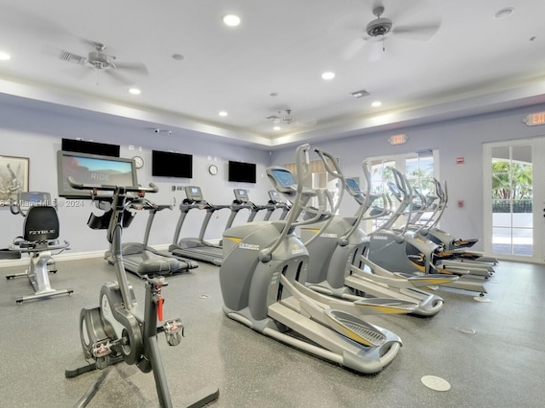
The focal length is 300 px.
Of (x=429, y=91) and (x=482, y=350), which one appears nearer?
(x=482, y=350)

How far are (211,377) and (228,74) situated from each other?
468 cm

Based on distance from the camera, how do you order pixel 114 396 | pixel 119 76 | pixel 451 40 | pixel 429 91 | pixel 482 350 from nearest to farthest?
pixel 114 396 < pixel 482 350 < pixel 451 40 < pixel 119 76 < pixel 429 91

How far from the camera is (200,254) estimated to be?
6136 millimetres

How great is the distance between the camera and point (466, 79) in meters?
5.54

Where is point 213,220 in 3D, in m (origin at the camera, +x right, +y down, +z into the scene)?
(-1.74, 0.49, 8.89)

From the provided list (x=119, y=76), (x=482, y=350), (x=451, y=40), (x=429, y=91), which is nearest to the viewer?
(x=482, y=350)

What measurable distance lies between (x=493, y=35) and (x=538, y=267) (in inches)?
163

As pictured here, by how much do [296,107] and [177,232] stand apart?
12.8ft

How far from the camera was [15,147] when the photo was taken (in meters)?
5.77

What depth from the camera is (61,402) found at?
1776 millimetres

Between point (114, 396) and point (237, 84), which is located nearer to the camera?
point (114, 396)

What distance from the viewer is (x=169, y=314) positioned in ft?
10.6

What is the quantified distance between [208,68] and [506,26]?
4.15 meters

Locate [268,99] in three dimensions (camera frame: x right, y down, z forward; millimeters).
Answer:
(-98, -2241, 6499)

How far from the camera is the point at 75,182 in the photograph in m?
1.74

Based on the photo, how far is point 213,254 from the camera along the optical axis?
19.8ft

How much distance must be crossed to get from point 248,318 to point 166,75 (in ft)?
14.3

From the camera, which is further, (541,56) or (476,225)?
(476,225)

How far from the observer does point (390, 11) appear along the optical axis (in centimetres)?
358

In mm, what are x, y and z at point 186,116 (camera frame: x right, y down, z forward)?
(-2181, -2222, 7680)

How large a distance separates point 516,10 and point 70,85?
692 centimetres

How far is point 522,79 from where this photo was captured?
5.54m
